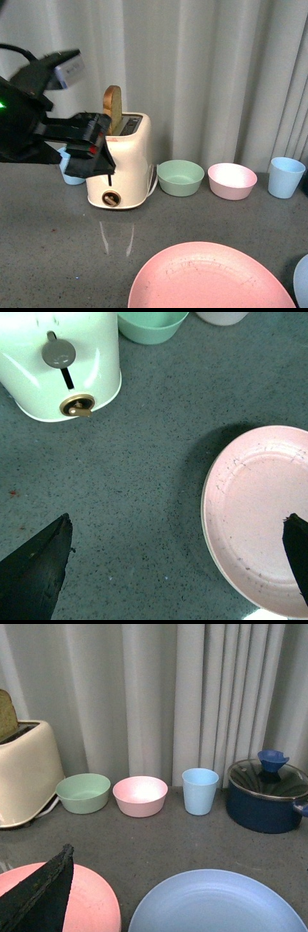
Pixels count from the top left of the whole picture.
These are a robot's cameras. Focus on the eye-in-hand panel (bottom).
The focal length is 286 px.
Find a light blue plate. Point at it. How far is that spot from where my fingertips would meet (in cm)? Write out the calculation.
Where the fingertips would meet: pixel (188, 858), depth: about 10.0 cm
Light blue plate: pixel (218, 920), depth: about 38.7 cm
Ahead = object depth - fingertip depth = 38.7 - 10.0 = 28.7 cm
Right of the fingertips: about 6.4 cm
Down from the fingertips: about 14.9 cm
Straight-line distance = sqrt(ahead^2 + right^2 + down^2) = sqrt(28.7^2 + 6.4^2 + 14.9^2) = 33.0 cm
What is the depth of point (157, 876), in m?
0.465
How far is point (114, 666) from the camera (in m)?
0.608
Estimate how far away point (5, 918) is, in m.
0.066
